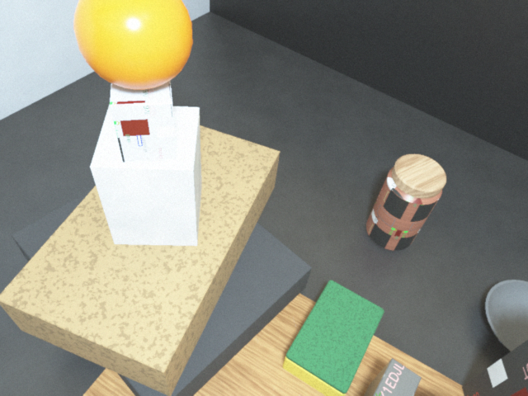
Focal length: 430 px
At what distance from the camera does point [179, 174] appear in cm? Roughly is fine. Write numbers in words.
Answer: Thirty-two centimetres
Which of these two is further from the camera: point [189, 316], the box at [143, 123]?
Answer: Point [189, 316]
Could you estimate how far the jar at [405, 201] is from the camera in cm? Roughly is fine. Write numbers in words.
Answer: Forty-seven centimetres
The sponge at [333, 340] is less than 19 centimetres from camera, true? Answer yes or no.
Answer: No
Guess how far point [48, 290] is from the lens. Give it in cm. Roughly is fine. Write numbers in words.
Answer: Thirty-five centimetres
Does point [48, 345] appear closer to the camera than point [506, 361] in this picture? Answer yes or no.
Answer: No
What's the depth to point [209, 334] in cm? Roughly is fine. Write numbers in words.
Answer: Forty centimetres
